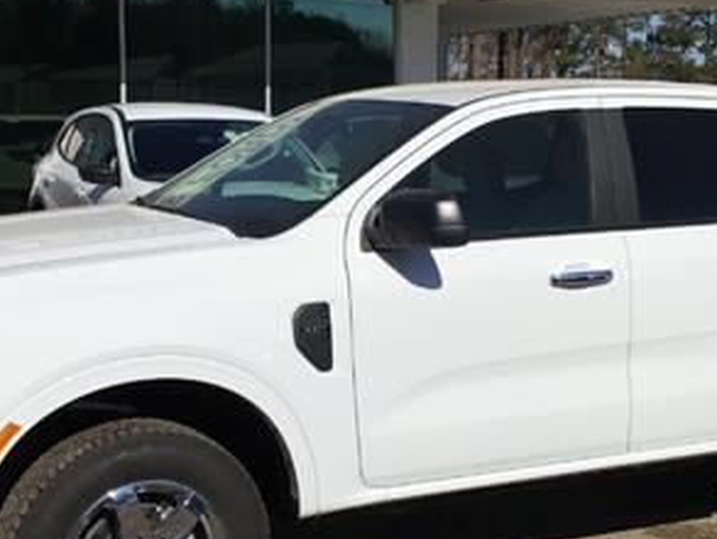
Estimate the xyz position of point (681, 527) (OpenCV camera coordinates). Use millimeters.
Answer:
(1346, 1076, 5612)

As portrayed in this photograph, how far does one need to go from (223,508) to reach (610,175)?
177 cm

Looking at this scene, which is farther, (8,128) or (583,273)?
(8,128)

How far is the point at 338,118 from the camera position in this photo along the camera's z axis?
505cm

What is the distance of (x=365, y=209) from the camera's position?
4277mm

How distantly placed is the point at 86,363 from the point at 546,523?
252 cm

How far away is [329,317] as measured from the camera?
4148 mm

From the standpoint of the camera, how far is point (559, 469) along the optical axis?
180 inches

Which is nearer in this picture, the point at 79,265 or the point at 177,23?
the point at 79,265

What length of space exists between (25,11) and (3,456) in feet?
40.4

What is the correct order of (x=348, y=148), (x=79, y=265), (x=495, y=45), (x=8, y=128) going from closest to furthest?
(x=79, y=265) < (x=348, y=148) < (x=8, y=128) < (x=495, y=45)

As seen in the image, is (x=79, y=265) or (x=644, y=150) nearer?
(x=79, y=265)

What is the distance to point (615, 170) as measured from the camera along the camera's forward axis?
473 cm

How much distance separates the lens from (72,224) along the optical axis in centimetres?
476

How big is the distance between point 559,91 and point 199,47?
40.5 ft

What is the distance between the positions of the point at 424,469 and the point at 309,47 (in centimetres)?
1368

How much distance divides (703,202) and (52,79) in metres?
11.9

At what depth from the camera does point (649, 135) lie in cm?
485

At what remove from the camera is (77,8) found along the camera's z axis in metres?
15.8

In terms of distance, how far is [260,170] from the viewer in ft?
16.3

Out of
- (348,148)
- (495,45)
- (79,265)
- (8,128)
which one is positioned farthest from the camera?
(495,45)

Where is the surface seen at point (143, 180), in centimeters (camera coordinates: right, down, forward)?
(-149, -62, 951)

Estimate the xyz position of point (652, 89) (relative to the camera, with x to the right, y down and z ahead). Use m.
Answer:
(1.09, -0.67, 4.97)
